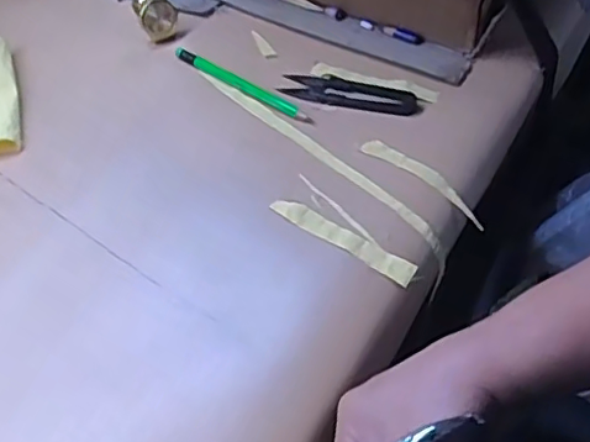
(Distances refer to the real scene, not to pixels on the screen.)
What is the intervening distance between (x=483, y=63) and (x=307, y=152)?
0.509 feet

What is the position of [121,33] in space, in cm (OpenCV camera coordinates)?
(-13.1, -14.2, 53.6)

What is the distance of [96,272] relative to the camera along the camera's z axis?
0.41m

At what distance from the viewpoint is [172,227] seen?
1.413 ft

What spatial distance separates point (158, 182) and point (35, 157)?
8.5 centimetres

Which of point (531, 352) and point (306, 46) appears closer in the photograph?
point (531, 352)

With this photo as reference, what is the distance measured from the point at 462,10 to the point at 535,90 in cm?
8.3

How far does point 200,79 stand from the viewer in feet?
1.66

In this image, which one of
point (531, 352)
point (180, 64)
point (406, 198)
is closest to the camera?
point (531, 352)

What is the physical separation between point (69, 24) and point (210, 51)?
116 millimetres

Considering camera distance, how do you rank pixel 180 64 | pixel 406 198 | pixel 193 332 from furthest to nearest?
pixel 180 64 → pixel 406 198 → pixel 193 332

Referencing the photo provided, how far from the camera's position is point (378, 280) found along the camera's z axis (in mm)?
394

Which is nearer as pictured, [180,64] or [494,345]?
[494,345]

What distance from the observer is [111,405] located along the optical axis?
1.220 ft

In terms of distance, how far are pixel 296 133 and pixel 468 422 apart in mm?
242

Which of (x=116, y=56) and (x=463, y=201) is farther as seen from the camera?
(x=116, y=56)

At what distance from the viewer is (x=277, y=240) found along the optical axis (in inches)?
16.50

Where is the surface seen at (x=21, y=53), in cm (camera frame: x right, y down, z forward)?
(-20.0, -12.3, 52.3)

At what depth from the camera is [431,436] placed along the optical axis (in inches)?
11.17

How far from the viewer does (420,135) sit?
0.46 metres

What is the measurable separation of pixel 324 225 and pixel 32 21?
29.6 cm

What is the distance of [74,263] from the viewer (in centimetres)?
41.6

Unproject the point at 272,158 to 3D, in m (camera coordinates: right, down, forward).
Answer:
(-0.015, -0.041, 0.459)
